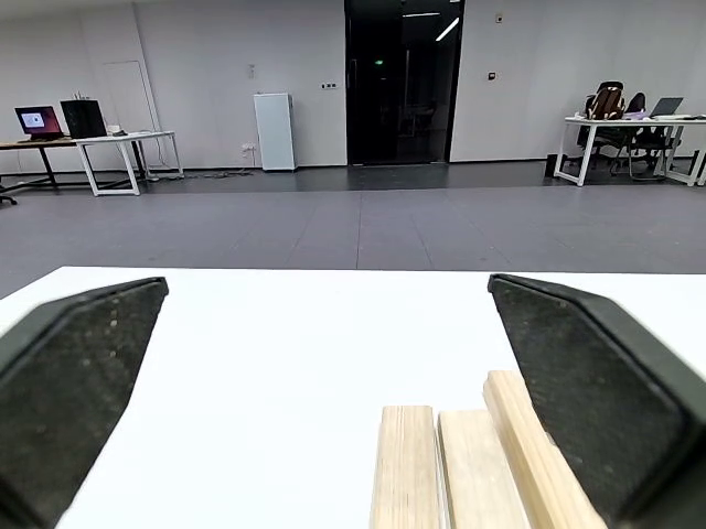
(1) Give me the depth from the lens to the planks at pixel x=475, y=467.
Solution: roughly 226 mm
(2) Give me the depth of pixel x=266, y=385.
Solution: roughly 325 mm
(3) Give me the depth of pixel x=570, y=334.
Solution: roughly 66 mm
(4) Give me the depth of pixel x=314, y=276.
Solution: roughly 534 mm
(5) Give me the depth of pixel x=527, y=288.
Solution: roughly 79 mm
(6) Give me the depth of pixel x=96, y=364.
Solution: roughly 70 mm
